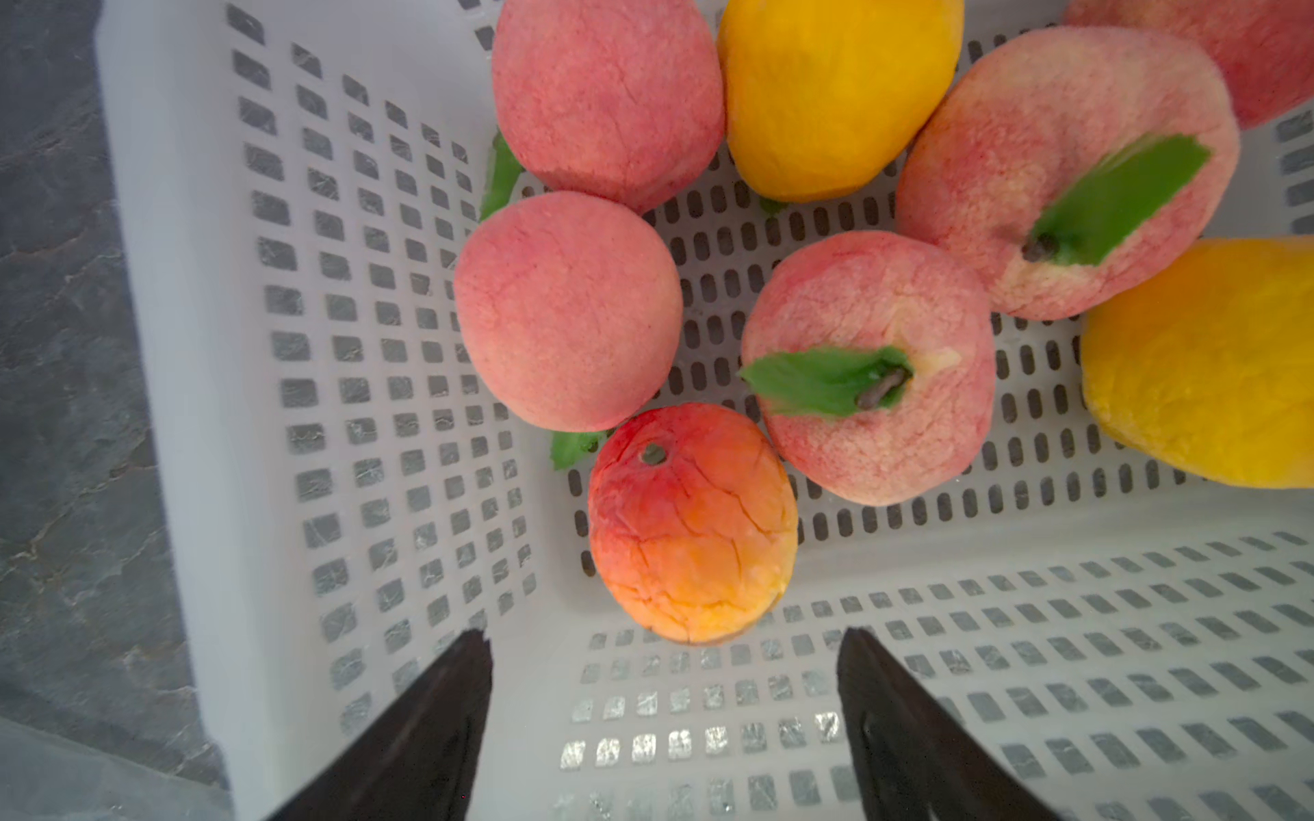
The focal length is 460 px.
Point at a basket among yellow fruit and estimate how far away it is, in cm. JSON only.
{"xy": [831, 86], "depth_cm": 11.9}
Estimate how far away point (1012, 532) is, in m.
0.176
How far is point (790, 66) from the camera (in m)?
0.121
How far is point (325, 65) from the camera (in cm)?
12.6
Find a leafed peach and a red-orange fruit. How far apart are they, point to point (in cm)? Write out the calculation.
Leafed peach: pixel (868, 369), depth: about 11.7 cm
Red-orange fruit: pixel (692, 526), depth: about 11.7 cm
Offset across the image: about 5.8 cm
Depth offset = 11.7 - 11.7 = 0.0 cm
Distance = sqrt(offset across the image^2 + depth offset^2) = sqrt(5.8^2 + 0.0^2) = 5.8 cm
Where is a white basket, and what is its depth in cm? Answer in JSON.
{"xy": [213, 354], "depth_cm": 9.6}
